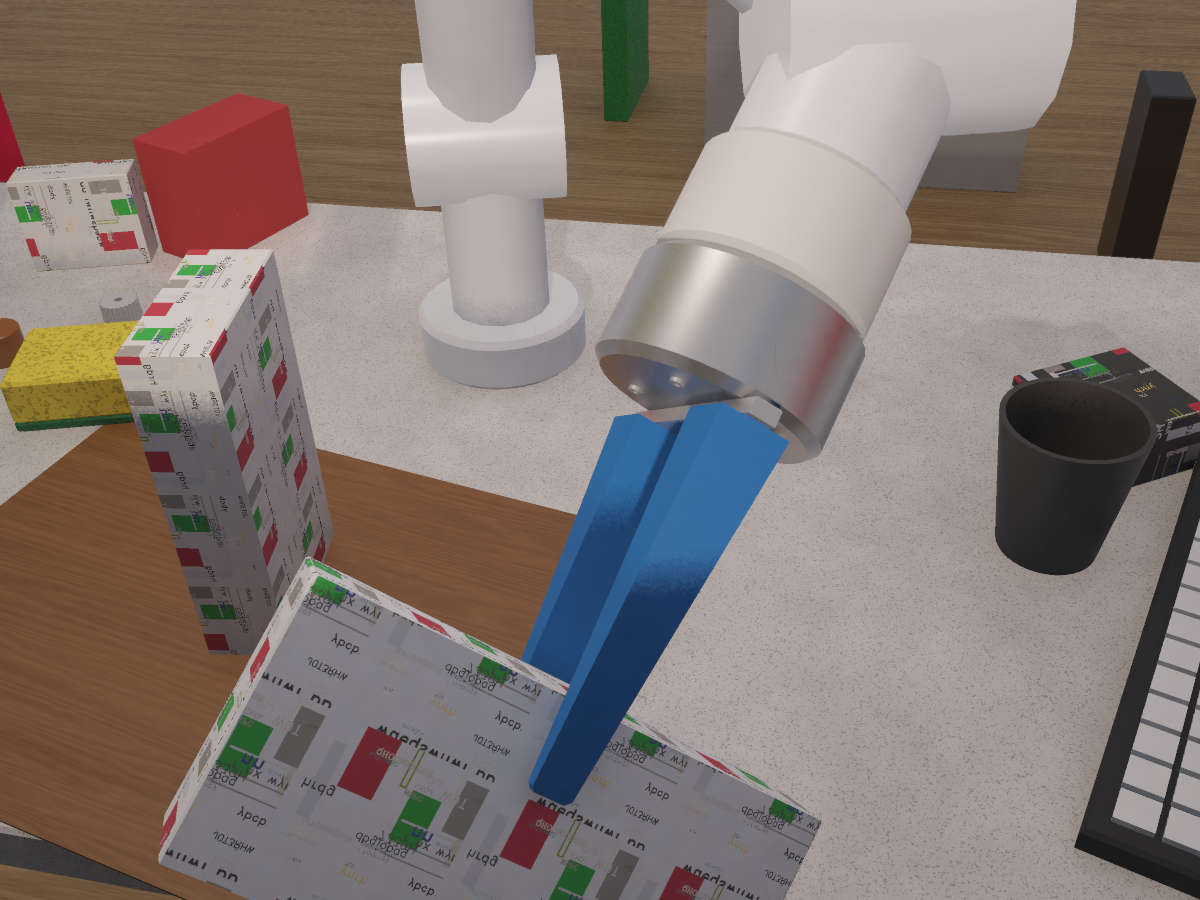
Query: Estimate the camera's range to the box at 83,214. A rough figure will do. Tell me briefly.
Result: The estimated depth of the box at 83,214 from the camera is 88 centimeters.
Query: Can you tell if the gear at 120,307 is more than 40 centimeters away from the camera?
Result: Yes.
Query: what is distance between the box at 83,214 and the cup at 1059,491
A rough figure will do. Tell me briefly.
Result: The distance from the box at 83,214 to the cup at 1059,491 is 70 centimeters.
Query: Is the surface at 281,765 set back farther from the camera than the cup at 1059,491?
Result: No.
